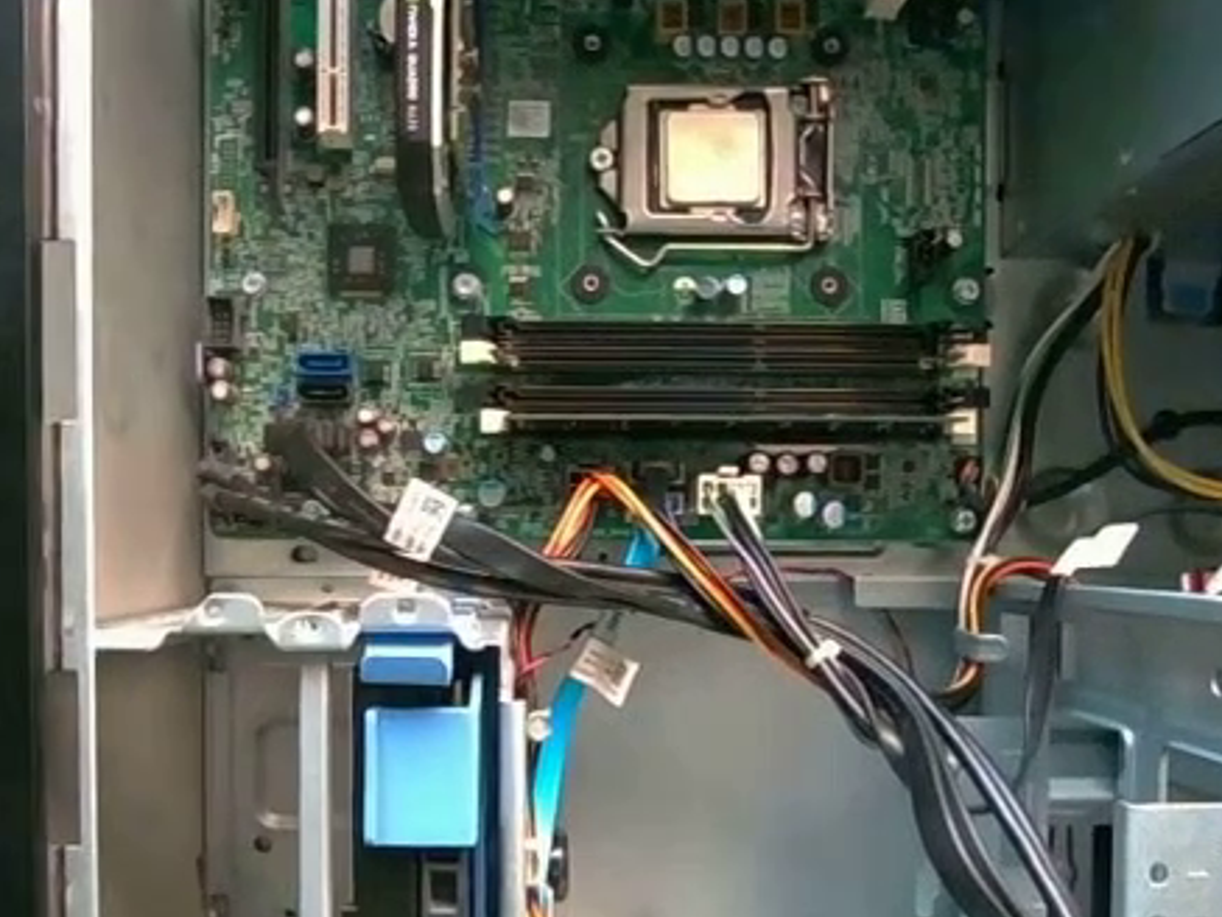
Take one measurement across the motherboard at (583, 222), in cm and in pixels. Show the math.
Actual size ≈ 24.0 cm
Edge pixels: (211, 222), (982, 222)
Size in pixels = 982 - 211 = 771 px
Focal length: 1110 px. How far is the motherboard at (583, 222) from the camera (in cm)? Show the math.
Depth = focal length * actual size / size in pixels = 1110 * 24.0 / 771 = 34.6 cm
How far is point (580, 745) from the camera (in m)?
0.368
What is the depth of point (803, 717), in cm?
37.0
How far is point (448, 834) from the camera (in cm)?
20.9
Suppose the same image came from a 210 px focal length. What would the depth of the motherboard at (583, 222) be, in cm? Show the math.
Depth = focal length * actual size / size in pixels = 210 * 24.0 / 771 = 6.5 cm
